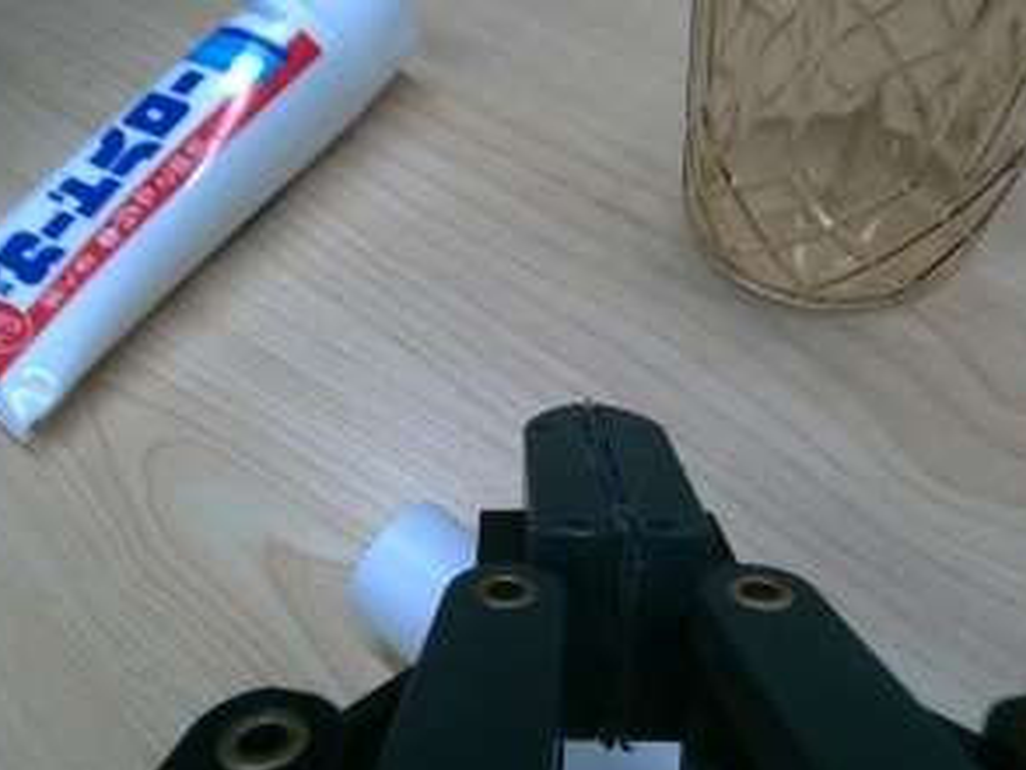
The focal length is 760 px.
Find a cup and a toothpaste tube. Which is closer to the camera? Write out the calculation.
Cup: pixel (877, 110), depth: about 12.9 cm
Toothpaste tube: pixel (33, 306), depth: about 17.9 cm
Comparison: 12.9 < 17.9
Closer to the camera: cup
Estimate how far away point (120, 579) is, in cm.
16.1
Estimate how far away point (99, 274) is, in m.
0.180
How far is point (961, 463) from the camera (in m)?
0.154
